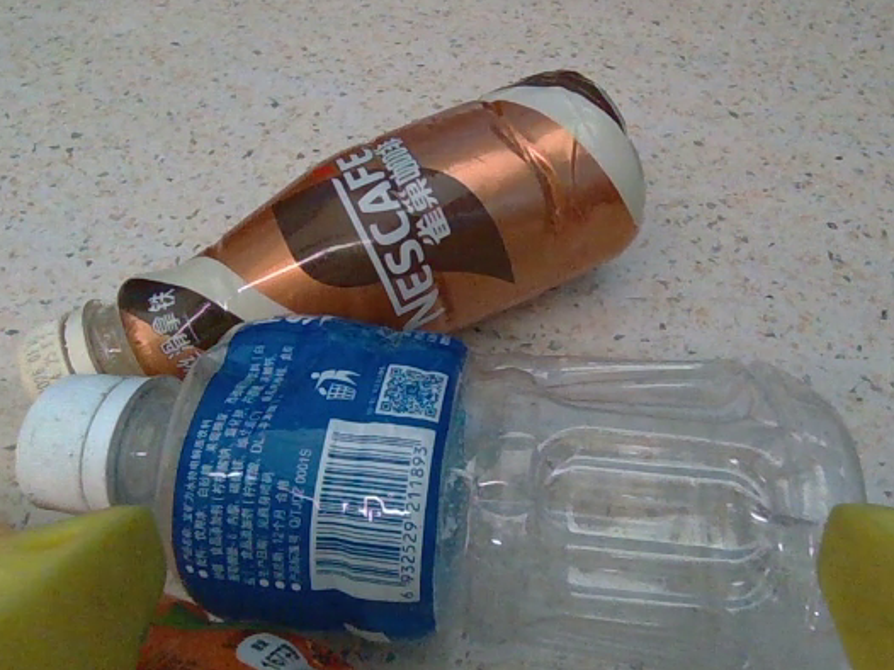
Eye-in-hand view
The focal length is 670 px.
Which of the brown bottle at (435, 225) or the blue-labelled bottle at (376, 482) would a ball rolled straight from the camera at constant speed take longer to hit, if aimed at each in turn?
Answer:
the brown bottle
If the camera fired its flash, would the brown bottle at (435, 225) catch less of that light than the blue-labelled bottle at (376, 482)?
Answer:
yes
